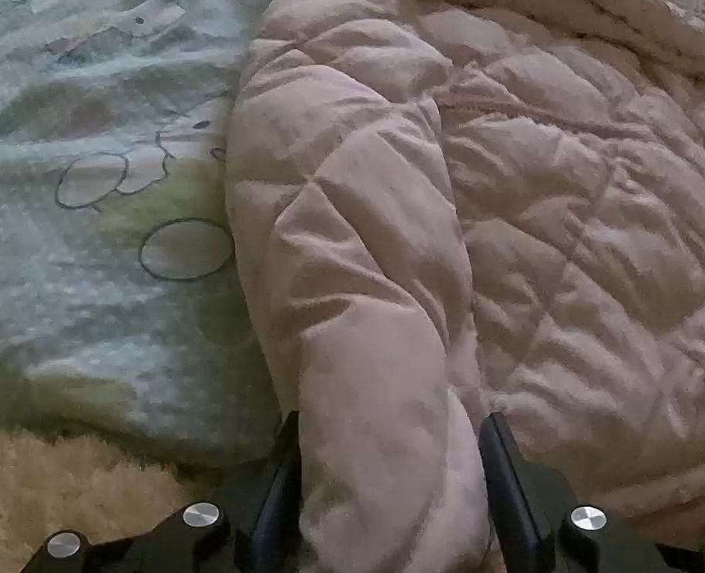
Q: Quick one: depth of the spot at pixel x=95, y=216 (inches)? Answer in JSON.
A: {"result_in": 6.6}
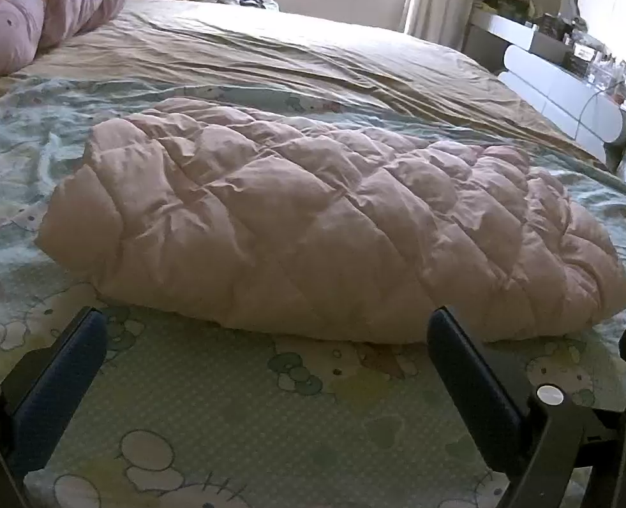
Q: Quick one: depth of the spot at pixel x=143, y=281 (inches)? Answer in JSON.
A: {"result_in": 9.1}
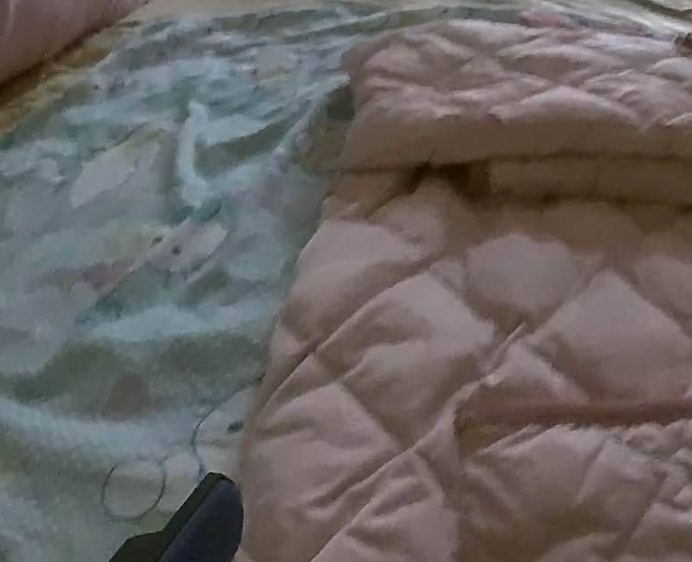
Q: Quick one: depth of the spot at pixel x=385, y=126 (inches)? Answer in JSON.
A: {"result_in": 13.0}
